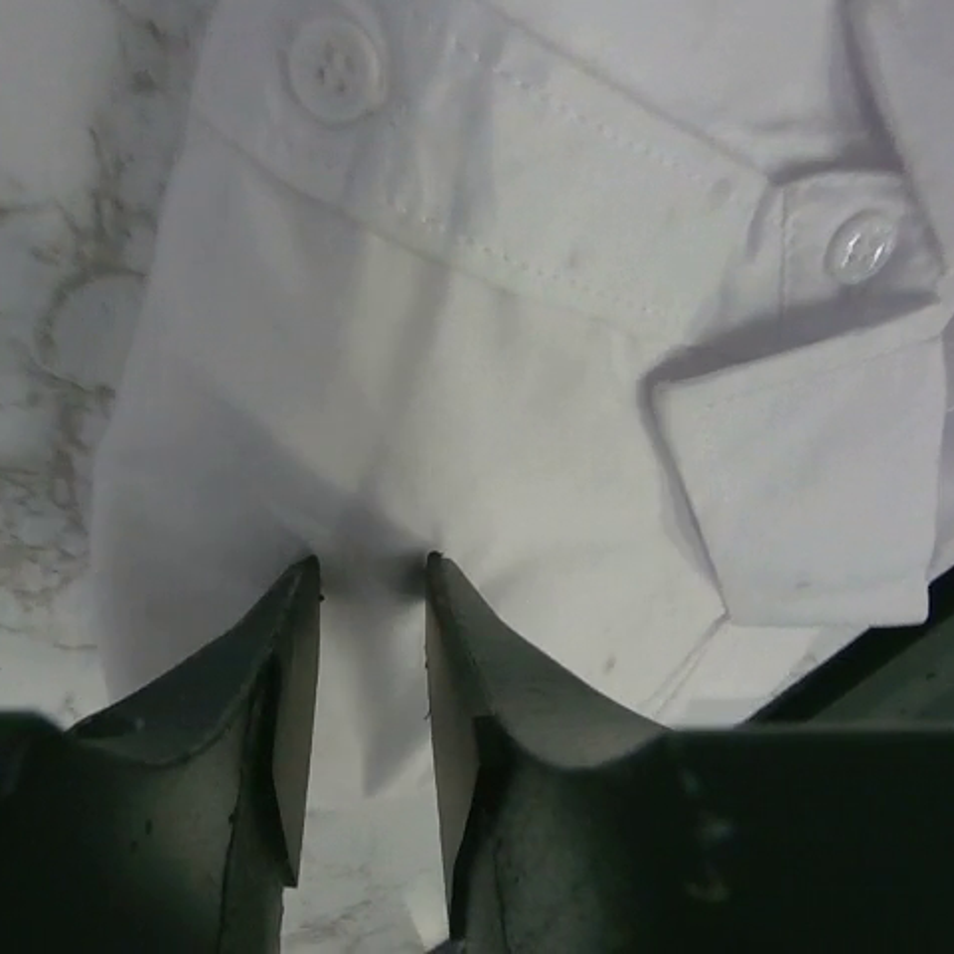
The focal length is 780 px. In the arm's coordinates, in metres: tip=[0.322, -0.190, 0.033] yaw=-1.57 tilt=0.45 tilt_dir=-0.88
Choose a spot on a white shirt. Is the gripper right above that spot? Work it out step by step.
White shirt: at (595, 303)
Where the gripper would land: (351, 543)
Error right in the image ≈ 0.049 m
Error up in the image ≈ 0.045 m
Image right, in the arm's axes = (cos(yaw), sin(yaw)) = (cos(-1.57), sin(-1.57)) = (0.001, -1.000)
Image up, in the arm's axes = (-sin(yaw), cos(yaw)) = (1.000, 0.001)
Move = error right · image right + error up · image up = 0.049 · (0.001, -1.000) + 0.045 · (1.000, 0.001) = (0.045, -0.049) m
Target = tip + move = (0.322, -0.190) + (0.045, -0.049) = (0.367, -0.239) m
Length of the move = √(0.045² + (-0.049)²) = 0.067 m
Lined up (within 0.02 m)? 0.067 ≥ 0.02, so no
